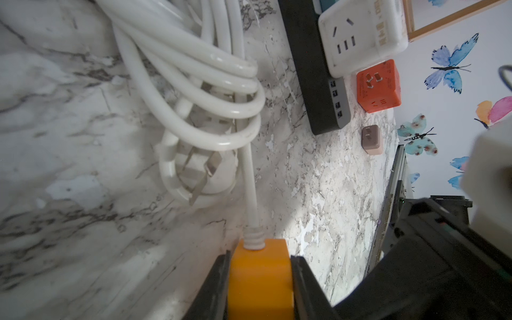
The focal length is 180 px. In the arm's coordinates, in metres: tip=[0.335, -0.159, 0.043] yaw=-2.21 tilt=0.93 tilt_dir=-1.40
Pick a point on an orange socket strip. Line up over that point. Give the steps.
Orange socket strip: at (260, 276)
Spot straight below the gripper: (224, 250)
Error right in the image ~ -0.013 m (as if seen from straight overhead; perspective puts the point's pixel right of the landing spot)
Error up in the image ~ 0.002 m
Image right, in the arm's axes = (cos(yaw), sin(yaw)) = (cos(-2.21), sin(-2.21)) = (-0.597, -0.803)
Image up, in the arm's axes = (-sin(yaw), cos(yaw)) = (0.803, -0.597)
Move = error right * image right + error up * image up = -0.013 * (-0.597, -0.803) + 0.002 * (0.803, -0.597) = (0.009, 0.009) m
New position = tip + move = (0.335, -0.159) + (0.009, 0.009) = (0.344, -0.150) m
Length of the move = sqrt(0.009**2 + 0.009**2) = 0.013 m
Lined up already (within 0.02 m)? 0.013 < 0.02, so yes
